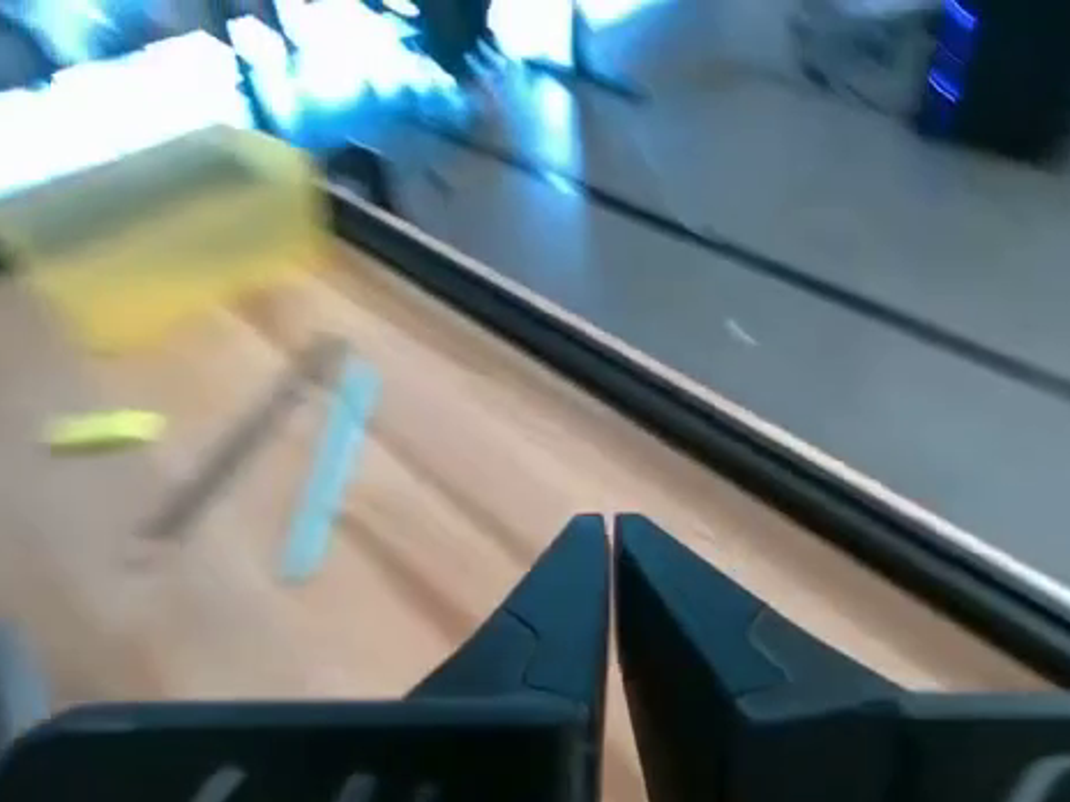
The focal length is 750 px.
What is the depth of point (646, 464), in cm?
35.6
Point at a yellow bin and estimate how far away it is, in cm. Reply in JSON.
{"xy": [164, 231], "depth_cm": 44.9}
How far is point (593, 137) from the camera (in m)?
2.744
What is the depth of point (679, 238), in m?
2.167
